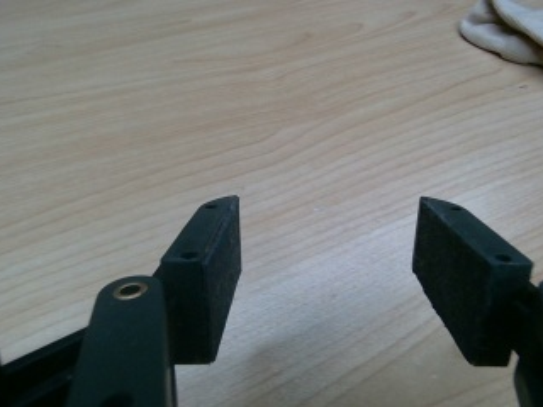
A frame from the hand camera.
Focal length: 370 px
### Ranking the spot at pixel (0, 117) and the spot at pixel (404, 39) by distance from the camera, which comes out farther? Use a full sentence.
Comparing the spot at pixel (404, 39) and the spot at pixel (0, 117), the more distant object is the spot at pixel (404, 39).

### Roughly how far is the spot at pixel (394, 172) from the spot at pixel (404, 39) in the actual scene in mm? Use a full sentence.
The segment joining the spot at pixel (394, 172) and the spot at pixel (404, 39) has a length of 136 millimeters.

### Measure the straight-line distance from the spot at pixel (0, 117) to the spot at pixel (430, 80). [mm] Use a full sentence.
Between the spot at pixel (0, 117) and the spot at pixel (430, 80), the distance is 251 millimeters.

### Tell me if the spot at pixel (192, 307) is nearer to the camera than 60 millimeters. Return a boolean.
False

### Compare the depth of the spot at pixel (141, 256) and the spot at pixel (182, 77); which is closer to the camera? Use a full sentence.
In this photo, of the spot at pixel (141, 256) and the spot at pixel (182, 77), the one closer to the camera is the spot at pixel (141, 256).

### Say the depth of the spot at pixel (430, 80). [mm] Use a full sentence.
The camera's distance to the spot at pixel (430, 80) comes out to 223 millimeters.

